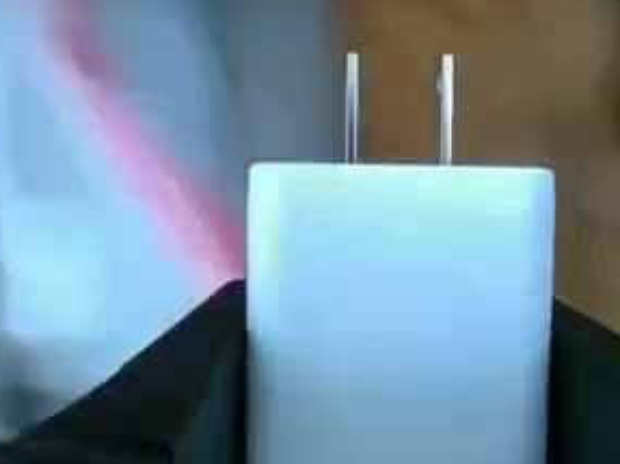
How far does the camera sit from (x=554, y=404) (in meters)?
0.09

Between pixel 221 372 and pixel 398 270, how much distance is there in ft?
0.08

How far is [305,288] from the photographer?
85 millimetres

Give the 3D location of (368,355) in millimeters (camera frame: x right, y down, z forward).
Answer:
(7, 15, 84)

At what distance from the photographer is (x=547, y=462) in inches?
3.45

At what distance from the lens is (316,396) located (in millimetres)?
84

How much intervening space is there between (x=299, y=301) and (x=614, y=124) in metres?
0.18

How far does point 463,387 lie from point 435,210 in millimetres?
21

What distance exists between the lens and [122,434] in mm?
63

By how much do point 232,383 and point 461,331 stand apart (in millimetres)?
28

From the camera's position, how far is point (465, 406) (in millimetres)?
83

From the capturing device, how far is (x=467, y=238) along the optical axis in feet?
0.27

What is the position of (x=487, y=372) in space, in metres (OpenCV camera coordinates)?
(0.021, 0.016, 0.082)

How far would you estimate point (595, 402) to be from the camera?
7.7 cm

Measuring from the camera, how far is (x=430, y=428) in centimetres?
8.3

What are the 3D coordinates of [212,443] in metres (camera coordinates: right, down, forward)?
(-0.010, 0.023, 0.076)
